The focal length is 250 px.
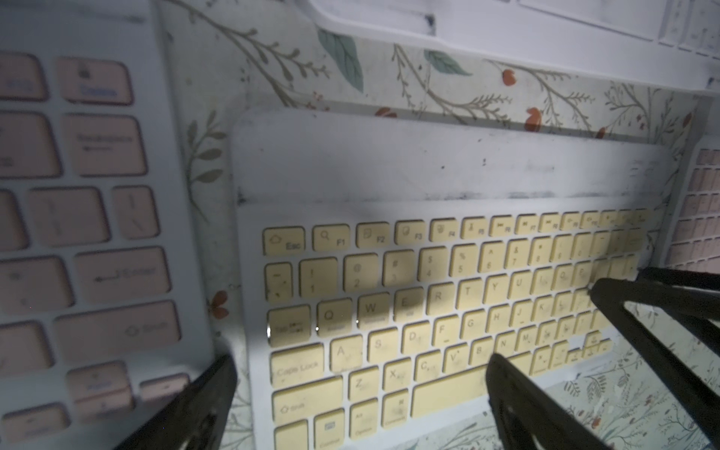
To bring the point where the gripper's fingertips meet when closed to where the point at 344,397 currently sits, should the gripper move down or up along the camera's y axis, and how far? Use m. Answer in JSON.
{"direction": "down", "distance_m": 0.021}

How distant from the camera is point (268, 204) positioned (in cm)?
8.4

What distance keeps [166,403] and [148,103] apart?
0.093 metres

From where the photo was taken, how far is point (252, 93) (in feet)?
0.258

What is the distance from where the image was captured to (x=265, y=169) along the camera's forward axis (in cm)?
8.2

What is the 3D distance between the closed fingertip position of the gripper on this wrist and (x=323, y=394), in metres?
0.026

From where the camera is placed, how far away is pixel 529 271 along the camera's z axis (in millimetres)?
131

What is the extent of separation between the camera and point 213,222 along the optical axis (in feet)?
0.274

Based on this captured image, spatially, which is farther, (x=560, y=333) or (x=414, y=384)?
(x=560, y=333)

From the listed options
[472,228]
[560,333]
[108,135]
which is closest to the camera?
[108,135]

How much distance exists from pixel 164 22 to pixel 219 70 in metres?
0.016

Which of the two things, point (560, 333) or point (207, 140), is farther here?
point (560, 333)

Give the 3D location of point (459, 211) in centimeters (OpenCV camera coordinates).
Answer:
(4.3, -0.5, 10.9)

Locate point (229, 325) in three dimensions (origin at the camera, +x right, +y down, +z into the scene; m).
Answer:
(-0.047, 0.035, 0.092)

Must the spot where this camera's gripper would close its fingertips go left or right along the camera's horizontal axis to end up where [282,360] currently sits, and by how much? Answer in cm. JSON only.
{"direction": "left", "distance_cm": 3.0}

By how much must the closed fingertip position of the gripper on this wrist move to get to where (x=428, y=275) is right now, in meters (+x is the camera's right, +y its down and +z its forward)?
(0.030, -0.030, 0.016)

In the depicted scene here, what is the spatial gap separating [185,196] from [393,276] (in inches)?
3.10

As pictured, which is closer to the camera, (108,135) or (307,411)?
(108,135)

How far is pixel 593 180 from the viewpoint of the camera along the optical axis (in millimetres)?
134

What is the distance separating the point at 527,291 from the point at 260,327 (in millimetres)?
132

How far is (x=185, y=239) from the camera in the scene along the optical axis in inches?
3.15

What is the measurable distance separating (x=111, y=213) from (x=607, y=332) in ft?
0.908

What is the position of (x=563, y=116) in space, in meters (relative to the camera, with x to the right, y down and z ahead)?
(0.101, -0.050, 0.125)

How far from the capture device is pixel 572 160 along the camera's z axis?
0.126 metres

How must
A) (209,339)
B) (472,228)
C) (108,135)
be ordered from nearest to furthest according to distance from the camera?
(108,135) → (209,339) → (472,228)

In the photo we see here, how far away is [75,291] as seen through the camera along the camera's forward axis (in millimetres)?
74

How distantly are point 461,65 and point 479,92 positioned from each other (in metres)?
0.013
